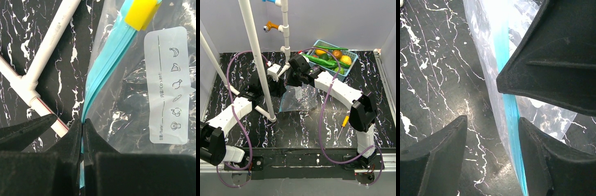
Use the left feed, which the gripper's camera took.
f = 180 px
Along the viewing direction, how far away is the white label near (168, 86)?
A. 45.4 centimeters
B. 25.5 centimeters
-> B.
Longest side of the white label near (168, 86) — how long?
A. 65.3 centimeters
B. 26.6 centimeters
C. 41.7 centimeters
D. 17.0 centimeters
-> D.
